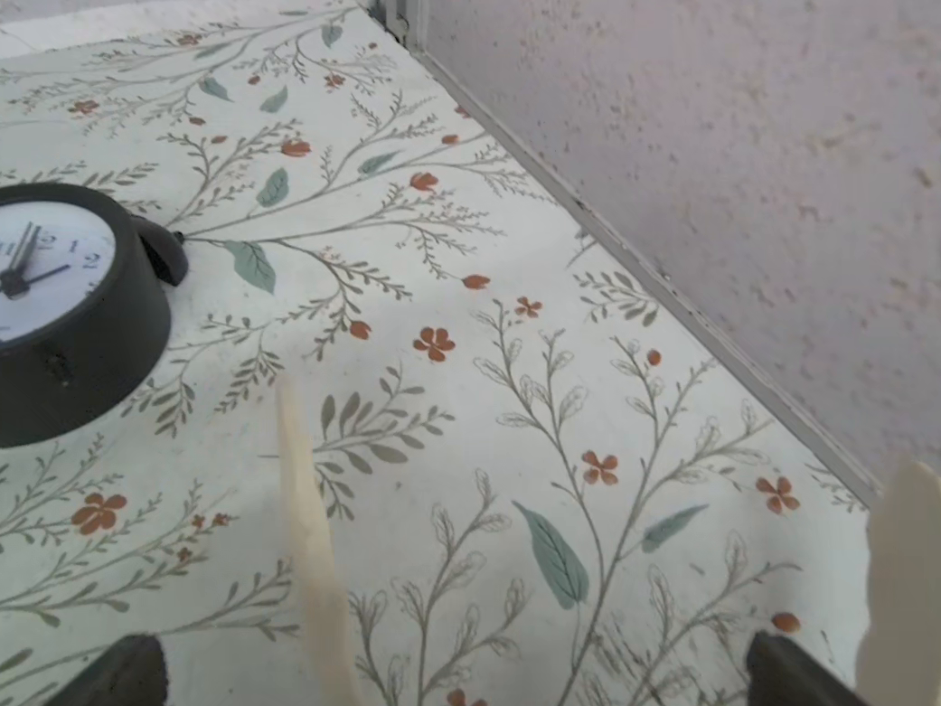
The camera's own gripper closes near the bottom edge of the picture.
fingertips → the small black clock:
20.0 centimeters.
